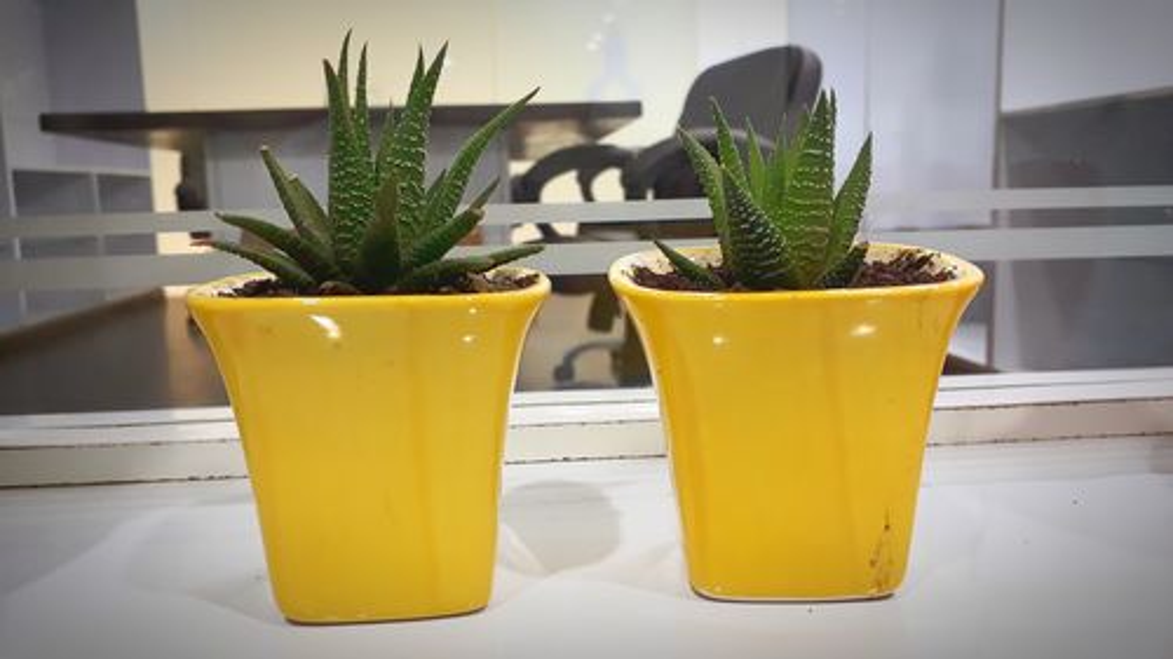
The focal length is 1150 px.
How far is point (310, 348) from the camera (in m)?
1.198
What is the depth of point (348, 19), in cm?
226.7
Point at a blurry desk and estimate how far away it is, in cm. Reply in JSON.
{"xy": [308, 144], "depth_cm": 249.2}
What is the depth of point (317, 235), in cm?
125.6
